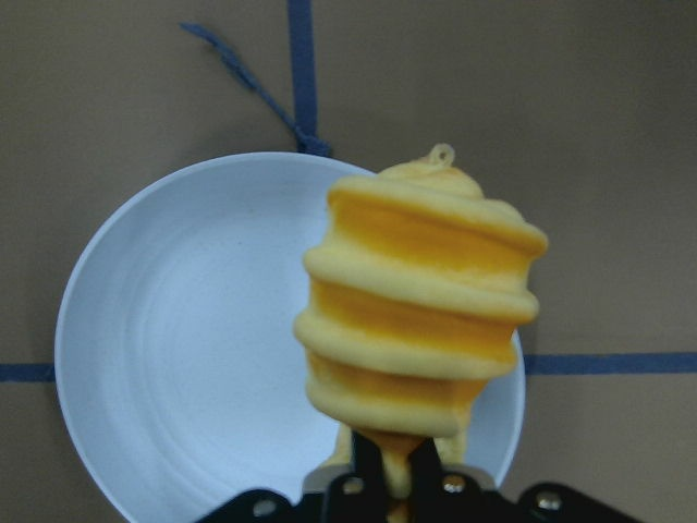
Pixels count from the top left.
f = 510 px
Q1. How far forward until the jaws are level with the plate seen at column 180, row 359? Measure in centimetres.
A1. About 8.3 cm.

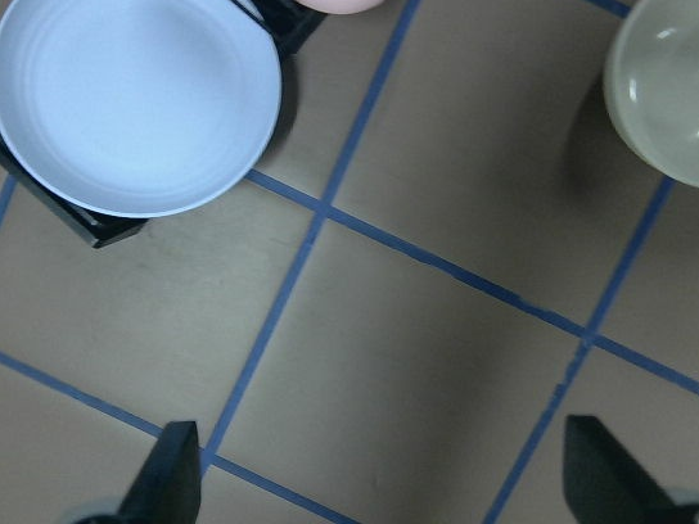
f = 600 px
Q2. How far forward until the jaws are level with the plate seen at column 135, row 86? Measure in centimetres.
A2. About 31.0 cm.

